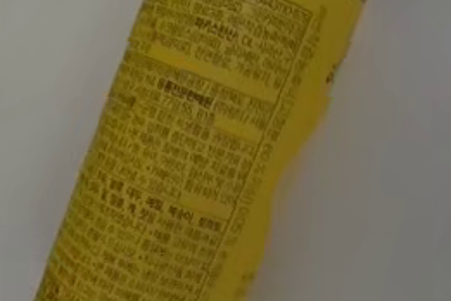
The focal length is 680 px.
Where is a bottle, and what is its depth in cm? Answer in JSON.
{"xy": [246, 21], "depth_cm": 17.8}
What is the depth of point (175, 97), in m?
0.18
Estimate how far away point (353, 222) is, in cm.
23.0
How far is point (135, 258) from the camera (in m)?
0.19
